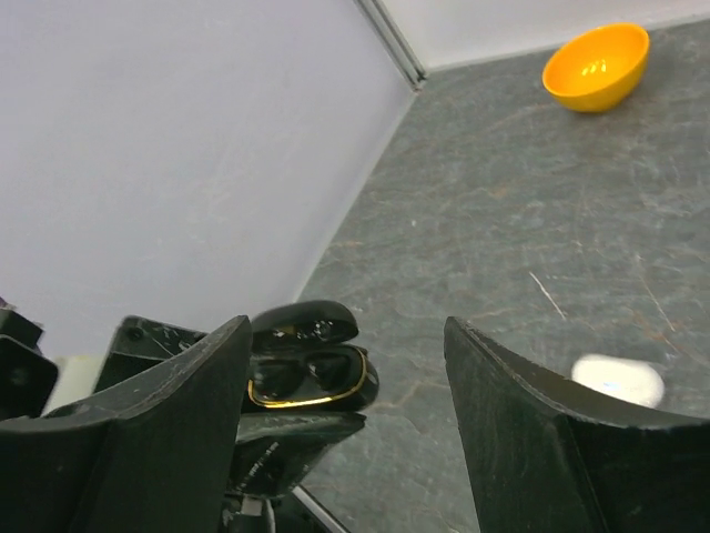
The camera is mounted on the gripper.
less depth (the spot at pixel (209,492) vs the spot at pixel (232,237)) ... the spot at pixel (209,492)
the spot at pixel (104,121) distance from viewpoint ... 55.2 centimeters
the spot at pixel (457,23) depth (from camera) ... 73.4 centimeters
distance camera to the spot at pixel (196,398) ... 9.7 centimeters
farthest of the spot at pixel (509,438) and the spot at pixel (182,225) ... the spot at pixel (182,225)
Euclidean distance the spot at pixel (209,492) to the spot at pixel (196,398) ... 2.7 centimeters
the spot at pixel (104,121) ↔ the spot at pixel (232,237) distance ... 23.6 centimeters
